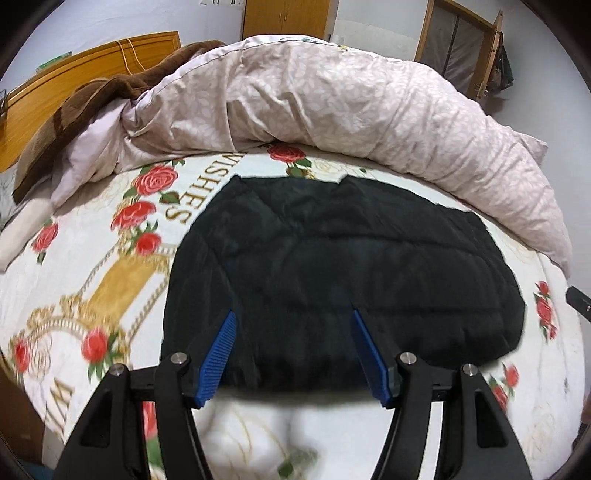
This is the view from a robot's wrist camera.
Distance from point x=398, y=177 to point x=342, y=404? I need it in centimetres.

Around 54.3cm.

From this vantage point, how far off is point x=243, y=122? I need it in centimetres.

About 45.3cm.

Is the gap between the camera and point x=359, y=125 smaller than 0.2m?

No

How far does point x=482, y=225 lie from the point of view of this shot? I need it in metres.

Roughly 0.306m.

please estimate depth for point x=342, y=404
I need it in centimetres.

21.1cm.

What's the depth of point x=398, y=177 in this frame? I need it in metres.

Looks like 0.536m.

